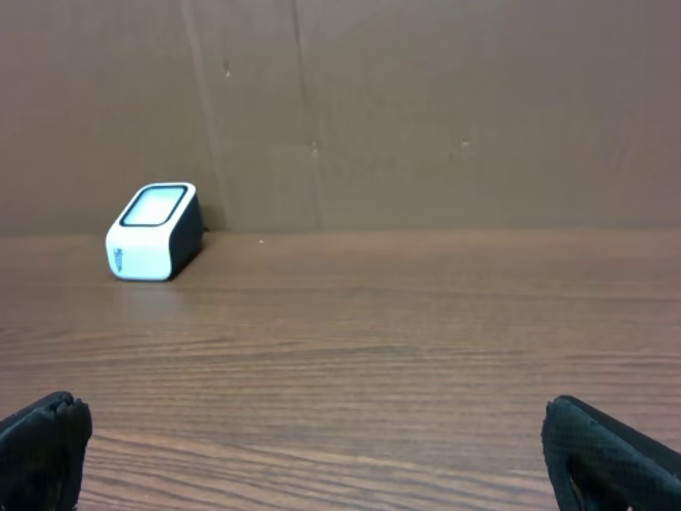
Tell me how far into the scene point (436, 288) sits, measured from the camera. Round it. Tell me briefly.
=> From the lens, point (436, 288) is about 49 centimetres away.
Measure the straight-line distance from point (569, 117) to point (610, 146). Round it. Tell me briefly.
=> As the crow flies, point (569, 117) to point (610, 146) is 6 centimetres.
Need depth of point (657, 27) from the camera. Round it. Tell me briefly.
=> In this image, the depth of point (657, 27) is roughly 48 centimetres.
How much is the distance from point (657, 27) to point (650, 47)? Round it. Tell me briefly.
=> Between point (657, 27) and point (650, 47), the distance is 2 centimetres.
